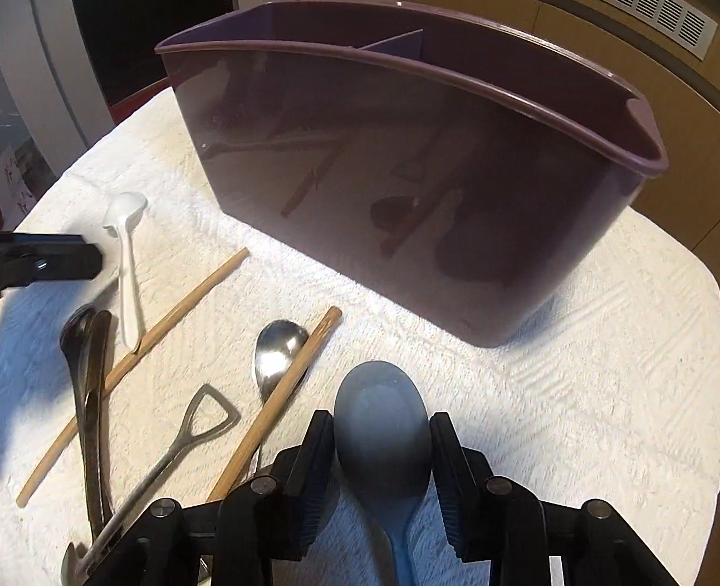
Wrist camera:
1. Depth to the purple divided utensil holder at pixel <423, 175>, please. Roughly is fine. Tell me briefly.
89 mm from the camera.
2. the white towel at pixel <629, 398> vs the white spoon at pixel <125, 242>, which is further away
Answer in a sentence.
The white spoon is further away.
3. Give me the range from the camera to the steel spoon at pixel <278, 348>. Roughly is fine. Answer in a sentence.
The depth is 137 mm.
